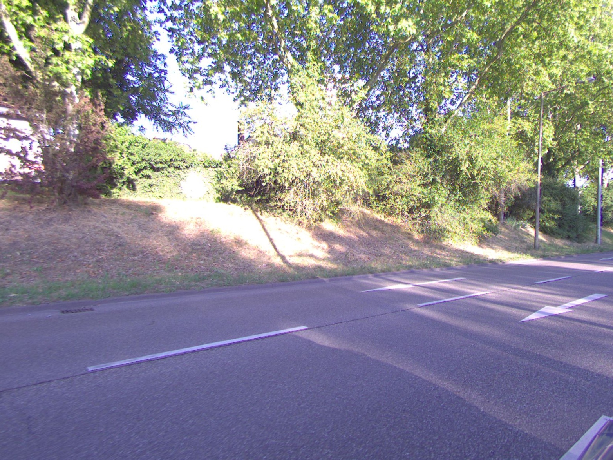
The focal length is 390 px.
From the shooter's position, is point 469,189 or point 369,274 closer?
point 369,274

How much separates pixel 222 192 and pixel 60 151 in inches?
422

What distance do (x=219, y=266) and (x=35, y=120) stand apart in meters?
6.57

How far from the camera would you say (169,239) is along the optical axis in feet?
41.6

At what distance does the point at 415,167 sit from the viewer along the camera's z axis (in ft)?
72.8

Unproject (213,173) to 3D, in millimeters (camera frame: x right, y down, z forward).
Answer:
(-5091, -2962, 21222)

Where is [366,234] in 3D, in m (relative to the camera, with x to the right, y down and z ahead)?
(2.88, 0.22, 18.55)

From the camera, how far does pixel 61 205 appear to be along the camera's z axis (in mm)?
11827

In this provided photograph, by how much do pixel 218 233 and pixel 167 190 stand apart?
7.11 meters

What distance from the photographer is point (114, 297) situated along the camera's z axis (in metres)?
7.79

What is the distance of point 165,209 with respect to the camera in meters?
14.6

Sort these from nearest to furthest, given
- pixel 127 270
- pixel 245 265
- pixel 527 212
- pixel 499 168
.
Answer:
1. pixel 127 270
2. pixel 245 265
3. pixel 499 168
4. pixel 527 212

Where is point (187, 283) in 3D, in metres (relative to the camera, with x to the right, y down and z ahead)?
(-2.76, 1.20, 9.07)

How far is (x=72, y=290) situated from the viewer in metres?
7.68

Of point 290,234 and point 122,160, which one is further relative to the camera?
point 122,160

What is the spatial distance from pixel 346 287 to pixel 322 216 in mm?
8331

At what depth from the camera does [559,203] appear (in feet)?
109

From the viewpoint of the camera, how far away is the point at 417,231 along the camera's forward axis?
21145mm

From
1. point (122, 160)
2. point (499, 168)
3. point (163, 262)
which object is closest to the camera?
point (163, 262)

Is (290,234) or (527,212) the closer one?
(290,234)

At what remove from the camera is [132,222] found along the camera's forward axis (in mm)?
12826

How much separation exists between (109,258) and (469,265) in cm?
1353

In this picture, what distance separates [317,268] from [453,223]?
12392 mm
